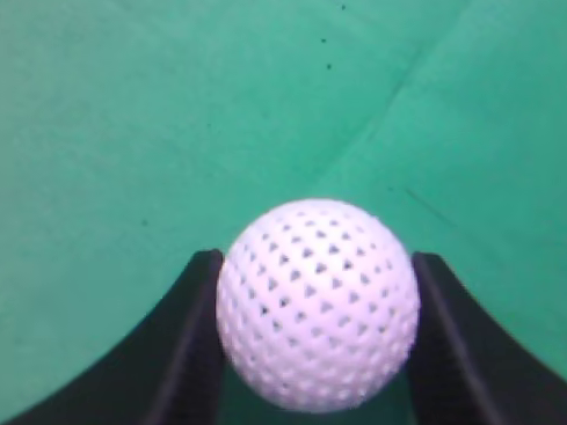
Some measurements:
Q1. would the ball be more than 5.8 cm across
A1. nope

